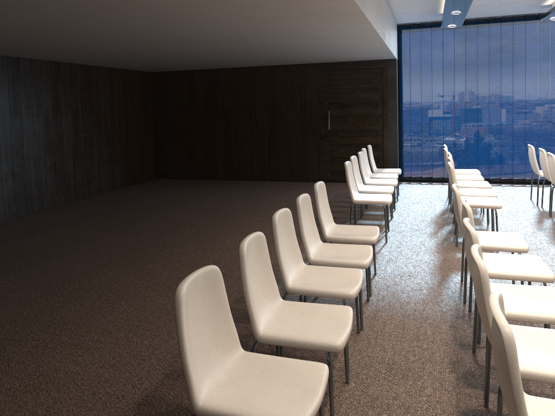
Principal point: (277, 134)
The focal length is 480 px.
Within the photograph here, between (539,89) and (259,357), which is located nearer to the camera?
(259,357)

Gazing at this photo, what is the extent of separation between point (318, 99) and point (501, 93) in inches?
136

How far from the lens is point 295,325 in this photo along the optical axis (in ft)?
8.07

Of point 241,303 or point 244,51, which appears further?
point 244,51

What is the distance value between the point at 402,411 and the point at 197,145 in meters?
8.63

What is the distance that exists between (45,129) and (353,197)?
531 cm

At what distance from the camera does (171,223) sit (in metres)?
6.64

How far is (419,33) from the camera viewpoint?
9312mm

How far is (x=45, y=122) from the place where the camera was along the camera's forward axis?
309 inches

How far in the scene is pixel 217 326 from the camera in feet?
6.88

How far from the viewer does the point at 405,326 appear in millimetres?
3381

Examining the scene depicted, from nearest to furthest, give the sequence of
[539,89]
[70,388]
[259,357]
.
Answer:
[259,357]
[70,388]
[539,89]

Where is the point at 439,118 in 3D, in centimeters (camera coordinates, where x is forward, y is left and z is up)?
(929, -317, 32)

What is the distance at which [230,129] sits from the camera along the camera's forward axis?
10370 millimetres

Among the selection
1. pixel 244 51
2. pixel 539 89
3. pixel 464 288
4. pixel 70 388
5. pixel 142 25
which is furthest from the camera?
pixel 539 89

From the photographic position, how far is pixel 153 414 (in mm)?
2481

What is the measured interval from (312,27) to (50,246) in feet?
13.2

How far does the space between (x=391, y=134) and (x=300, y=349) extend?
266 inches

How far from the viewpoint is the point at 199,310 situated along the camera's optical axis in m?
2.01

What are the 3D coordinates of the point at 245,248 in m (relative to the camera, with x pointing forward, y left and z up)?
(2.40, 0.16, -0.58)

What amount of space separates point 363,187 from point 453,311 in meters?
2.93

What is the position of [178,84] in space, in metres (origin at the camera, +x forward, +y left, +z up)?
(10.69, 2.24, 1.12)

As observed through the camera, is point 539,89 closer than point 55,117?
No
